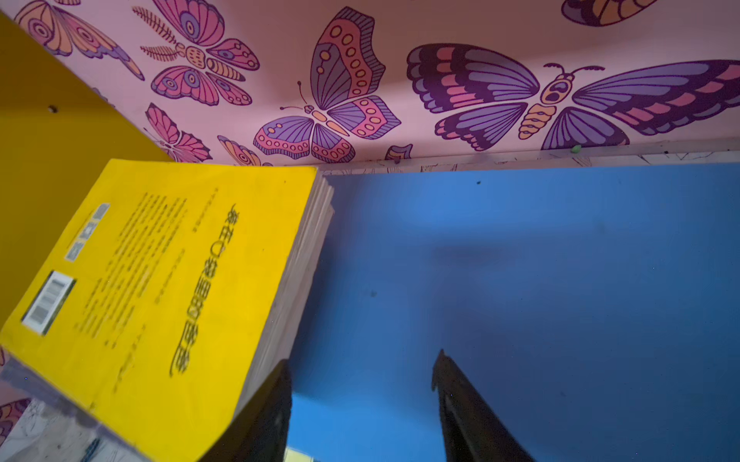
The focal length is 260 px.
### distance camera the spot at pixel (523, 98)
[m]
Roughly 0.341 m.

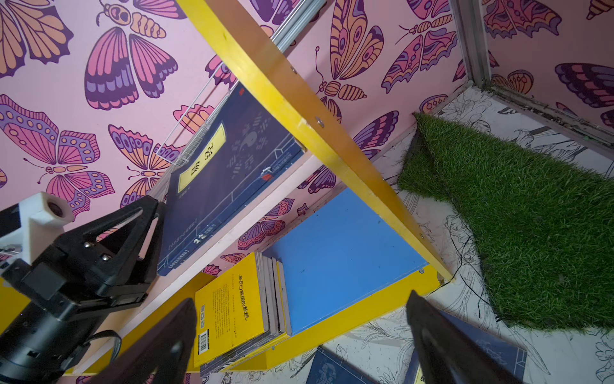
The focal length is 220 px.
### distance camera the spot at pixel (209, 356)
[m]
Roughly 0.433 m.

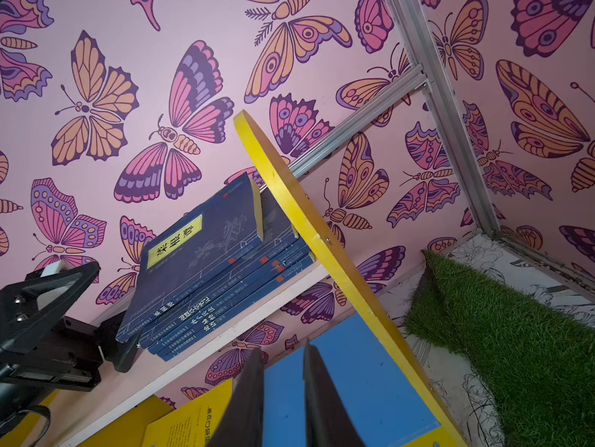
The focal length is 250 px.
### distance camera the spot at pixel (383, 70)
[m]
Roughly 0.512 m.

